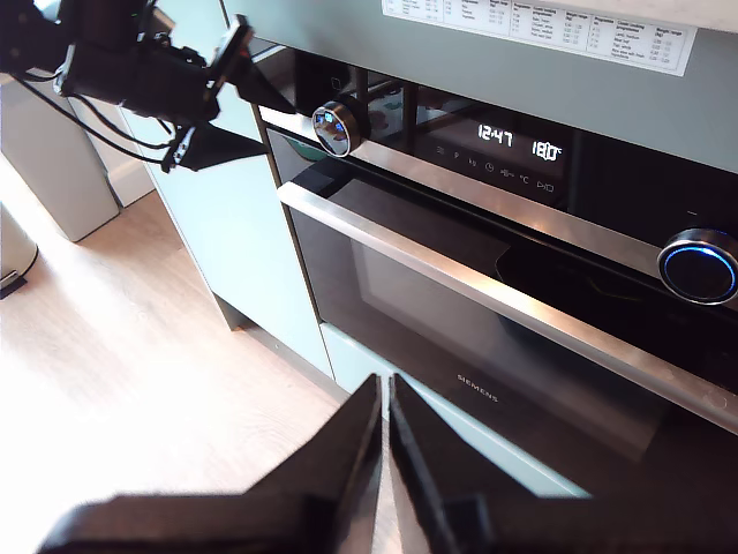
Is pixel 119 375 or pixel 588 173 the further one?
pixel 119 375

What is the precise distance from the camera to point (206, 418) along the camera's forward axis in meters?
1.363

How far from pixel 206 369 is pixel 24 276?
2.867 feet

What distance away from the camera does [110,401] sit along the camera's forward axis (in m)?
1.440

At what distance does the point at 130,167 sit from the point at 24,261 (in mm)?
484

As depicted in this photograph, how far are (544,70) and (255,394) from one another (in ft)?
3.896

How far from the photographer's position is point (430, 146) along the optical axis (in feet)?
1.754

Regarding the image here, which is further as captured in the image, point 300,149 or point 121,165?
point 121,165

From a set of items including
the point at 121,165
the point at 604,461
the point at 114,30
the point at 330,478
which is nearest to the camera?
the point at 330,478

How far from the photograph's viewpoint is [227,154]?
0.529 metres

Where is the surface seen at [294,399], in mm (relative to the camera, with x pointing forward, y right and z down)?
(1370, -212, 321)

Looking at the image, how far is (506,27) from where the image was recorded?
39.8 cm

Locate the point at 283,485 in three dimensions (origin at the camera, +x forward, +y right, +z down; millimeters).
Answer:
(81, -14, 32)

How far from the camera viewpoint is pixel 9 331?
1.661 m

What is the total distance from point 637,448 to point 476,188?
0.351 m

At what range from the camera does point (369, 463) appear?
99 mm

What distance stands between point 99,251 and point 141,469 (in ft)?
2.990

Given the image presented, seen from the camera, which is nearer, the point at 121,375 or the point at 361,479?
the point at 361,479

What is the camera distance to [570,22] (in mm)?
368

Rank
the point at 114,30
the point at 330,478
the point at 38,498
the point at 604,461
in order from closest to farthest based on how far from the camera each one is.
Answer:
the point at 330,478, the point at 114,30, the point at 604,461, the point at 38,498

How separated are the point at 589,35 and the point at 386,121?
0.761 feet

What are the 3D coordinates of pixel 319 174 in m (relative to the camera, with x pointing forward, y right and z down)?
(0.695, -0.074, -0.136)

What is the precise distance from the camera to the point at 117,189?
1.904 meters
